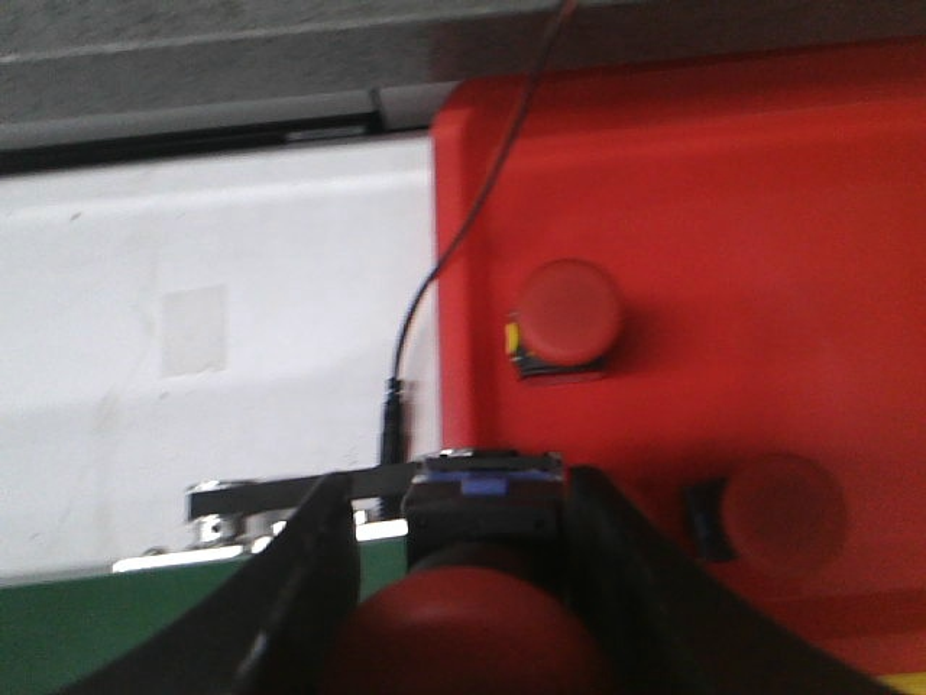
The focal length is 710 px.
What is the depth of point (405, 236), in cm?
34.3
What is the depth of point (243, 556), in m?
0.240
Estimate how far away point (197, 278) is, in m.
0.346
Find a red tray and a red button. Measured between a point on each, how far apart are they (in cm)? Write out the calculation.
Red tray: at (744, 191), depth ~ 33.4 cm
Red button: at (570, 314), depth ~ 24.7 cm
Gap in the image plane ~ 11.1 cm
Depth gap = 33.4 - 24.7 = 8.7 cm
Straight-line distance = sqrt(gap in the image plane**2 + depth gap**2) = sqrt(11.1**2 + 8.7**2) = 14.1 cm
